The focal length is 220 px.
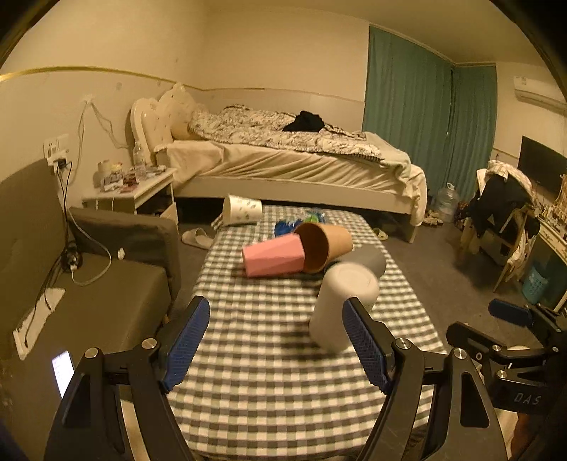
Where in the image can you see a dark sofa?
[71, 291]

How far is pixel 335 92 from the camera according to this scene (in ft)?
7.33

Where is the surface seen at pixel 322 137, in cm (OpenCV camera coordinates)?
(31.2, -70.0, 131.3)

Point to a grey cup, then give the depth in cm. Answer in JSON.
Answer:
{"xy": [370, 257], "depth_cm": 33.5}

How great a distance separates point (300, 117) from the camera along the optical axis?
175.3 centimetres

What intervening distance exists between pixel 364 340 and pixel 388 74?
3409mm

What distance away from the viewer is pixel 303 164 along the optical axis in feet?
4.22

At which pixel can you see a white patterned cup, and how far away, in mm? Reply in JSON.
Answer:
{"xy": [243, 209], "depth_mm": 486}

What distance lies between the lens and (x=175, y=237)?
703 millimetres

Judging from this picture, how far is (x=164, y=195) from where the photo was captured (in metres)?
1.23

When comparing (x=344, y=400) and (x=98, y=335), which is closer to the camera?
(x=344, y=400)

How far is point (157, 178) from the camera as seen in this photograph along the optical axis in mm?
997

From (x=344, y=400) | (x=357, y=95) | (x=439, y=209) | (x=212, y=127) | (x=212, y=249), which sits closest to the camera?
(x=344, y=400)

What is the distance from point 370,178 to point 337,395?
4.556 ft

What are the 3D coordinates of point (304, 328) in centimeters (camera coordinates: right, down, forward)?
(4.1, 12.0, 28.9)

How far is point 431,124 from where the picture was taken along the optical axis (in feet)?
7.63

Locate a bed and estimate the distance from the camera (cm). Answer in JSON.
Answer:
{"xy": [291, 167], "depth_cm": 129.4}

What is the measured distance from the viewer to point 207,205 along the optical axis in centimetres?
164.3

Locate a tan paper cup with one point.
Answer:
(324, 245)

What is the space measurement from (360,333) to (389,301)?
12.08 inches

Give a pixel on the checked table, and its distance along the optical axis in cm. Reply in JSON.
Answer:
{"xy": [262, 355], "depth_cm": 24.7}

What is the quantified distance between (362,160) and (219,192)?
3.110 ft

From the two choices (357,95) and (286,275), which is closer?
(286,275)
